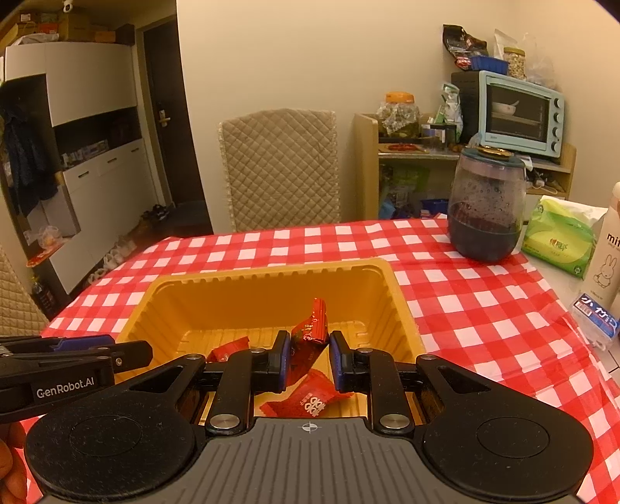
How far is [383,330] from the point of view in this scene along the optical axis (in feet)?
0.86

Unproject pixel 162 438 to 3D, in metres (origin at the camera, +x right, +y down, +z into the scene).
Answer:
(-0.030, 0.035, 0.047)

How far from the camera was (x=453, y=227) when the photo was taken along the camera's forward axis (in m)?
0.41

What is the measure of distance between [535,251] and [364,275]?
0.35 m

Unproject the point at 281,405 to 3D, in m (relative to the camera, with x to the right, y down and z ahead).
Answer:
(-0.023, 0.114, 0.220)

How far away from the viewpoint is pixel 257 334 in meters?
0.32

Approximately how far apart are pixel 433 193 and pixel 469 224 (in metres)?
0.99

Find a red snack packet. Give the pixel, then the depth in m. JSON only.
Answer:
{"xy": [310, 333], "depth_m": 0.135}

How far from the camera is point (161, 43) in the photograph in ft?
6.69

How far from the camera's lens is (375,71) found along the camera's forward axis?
101.0 cm

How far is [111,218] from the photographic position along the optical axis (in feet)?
6.84

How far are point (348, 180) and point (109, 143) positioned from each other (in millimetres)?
2433

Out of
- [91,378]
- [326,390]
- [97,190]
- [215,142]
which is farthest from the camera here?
[97,190]

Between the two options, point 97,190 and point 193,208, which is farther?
point 193,208

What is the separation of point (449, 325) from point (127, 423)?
1.063ft

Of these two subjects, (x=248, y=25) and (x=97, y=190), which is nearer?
(x=248, y=25)

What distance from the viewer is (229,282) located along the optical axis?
31.2 centimetres

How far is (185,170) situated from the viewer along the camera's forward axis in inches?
112.06
